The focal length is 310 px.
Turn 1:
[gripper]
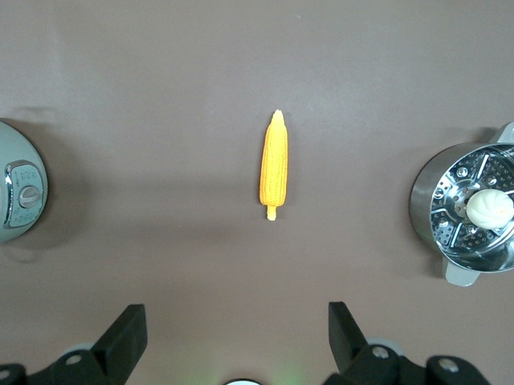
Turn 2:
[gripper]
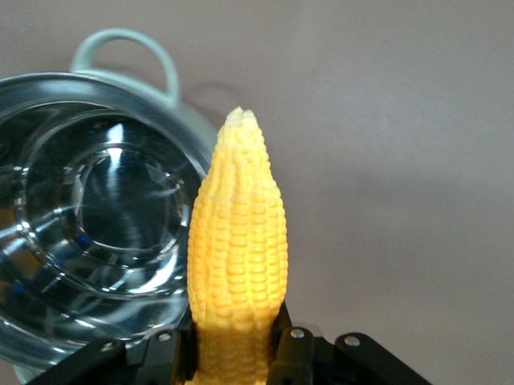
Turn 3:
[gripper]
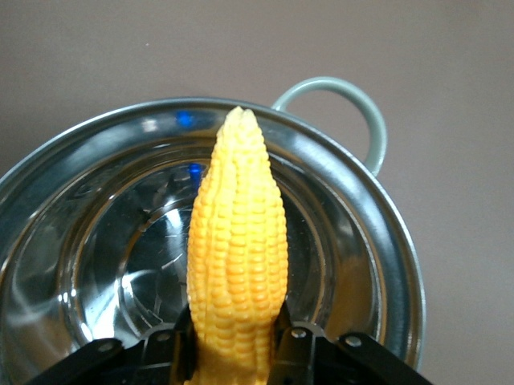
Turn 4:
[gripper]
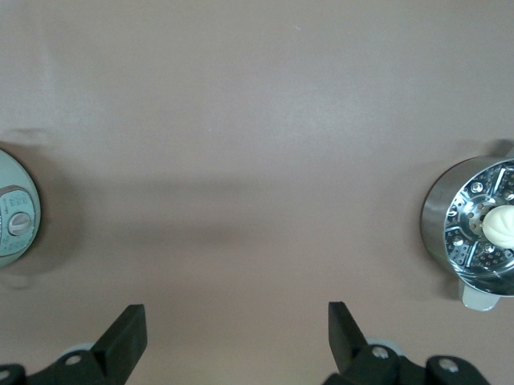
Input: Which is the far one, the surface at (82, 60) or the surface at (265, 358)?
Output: The surface at (265, 358)
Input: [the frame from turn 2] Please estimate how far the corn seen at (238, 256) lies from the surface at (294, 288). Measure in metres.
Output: About 0.300 meters
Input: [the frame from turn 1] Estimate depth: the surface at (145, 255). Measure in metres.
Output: About 0.656 meters
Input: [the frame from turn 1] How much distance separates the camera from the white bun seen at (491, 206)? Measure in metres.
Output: About 0.574 meters
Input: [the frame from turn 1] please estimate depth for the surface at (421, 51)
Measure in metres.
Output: About 0.567 meters
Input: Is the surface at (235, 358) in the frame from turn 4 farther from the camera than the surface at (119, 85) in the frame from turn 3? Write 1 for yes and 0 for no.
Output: 1
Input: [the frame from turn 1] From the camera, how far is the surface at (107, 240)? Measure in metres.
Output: About 0.652 meters
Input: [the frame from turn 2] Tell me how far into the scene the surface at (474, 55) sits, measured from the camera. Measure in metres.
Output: About 0.341 meters
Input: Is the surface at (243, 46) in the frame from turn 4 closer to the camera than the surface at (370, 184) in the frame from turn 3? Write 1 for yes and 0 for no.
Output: 0
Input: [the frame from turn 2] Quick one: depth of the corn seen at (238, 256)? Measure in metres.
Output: About 0.121 meters
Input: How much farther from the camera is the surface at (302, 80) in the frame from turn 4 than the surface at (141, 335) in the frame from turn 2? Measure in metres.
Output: 0.260 meters
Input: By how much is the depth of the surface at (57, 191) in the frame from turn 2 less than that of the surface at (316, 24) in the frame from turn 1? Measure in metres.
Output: 0.253 meters
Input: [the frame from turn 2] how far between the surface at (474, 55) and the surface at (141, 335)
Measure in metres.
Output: About 0.455 meters
